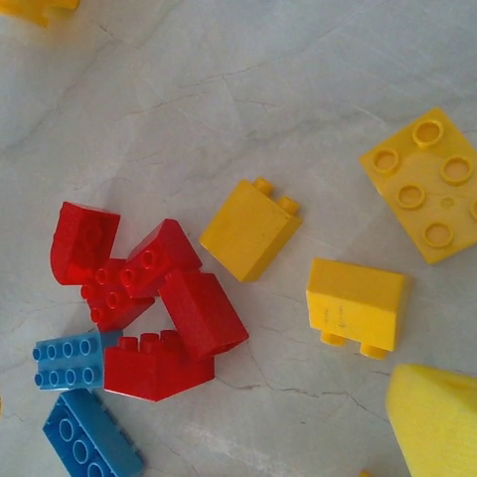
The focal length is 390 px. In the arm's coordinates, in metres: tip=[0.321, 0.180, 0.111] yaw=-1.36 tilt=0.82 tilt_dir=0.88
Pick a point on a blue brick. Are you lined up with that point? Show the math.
Blue brick: pixel (69, 360)
Spot straight below the gripper: (314, 344)
Offset right in the image ≈ -0.142 m
Offset up in the image ≈ -0.015 m
Image right, in the arm's axes = (cos(yaw), sin(yaw)) = (cos(-1.36), sin(-1.36)) = (0.209, -0.978)
Image up, in the arm's axes = (-sin(yaw), cos(yaw)) = (0.978, 0.209)
Move = offset right × image right + offset up × image up = -0.142 × (0.209, -0.978) + (-0.015) × (0.978, 0.209) = (-0.044, 0.136) m
Goal = tip + move = (0.321, 0.180) + (-0.044, 0.136) = (0.277, 0.316) m
Length of the move = √((-0.044)² + 0.136²) = 0.143 m
Lined up (within 0.02 m)? 0.143 ≥ 0.02, so no
